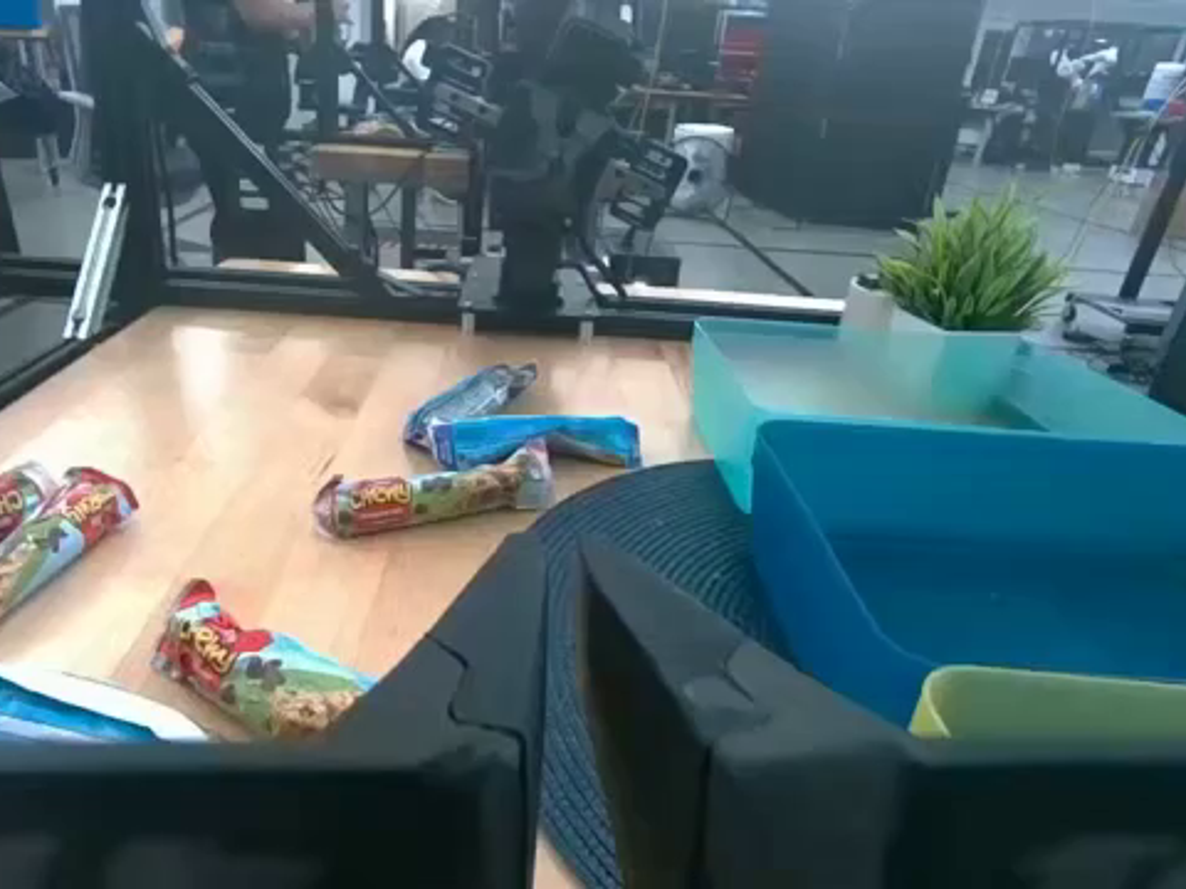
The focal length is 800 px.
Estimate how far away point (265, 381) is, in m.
0.612
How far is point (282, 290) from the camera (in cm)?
77.1
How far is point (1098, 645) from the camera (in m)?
0.374
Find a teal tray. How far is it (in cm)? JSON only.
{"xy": [806, 371], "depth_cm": 61.0}
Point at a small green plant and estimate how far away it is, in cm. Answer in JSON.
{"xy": [972, 280], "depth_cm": 58.2}
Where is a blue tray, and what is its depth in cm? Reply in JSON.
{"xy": [999, 551], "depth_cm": 43.7}
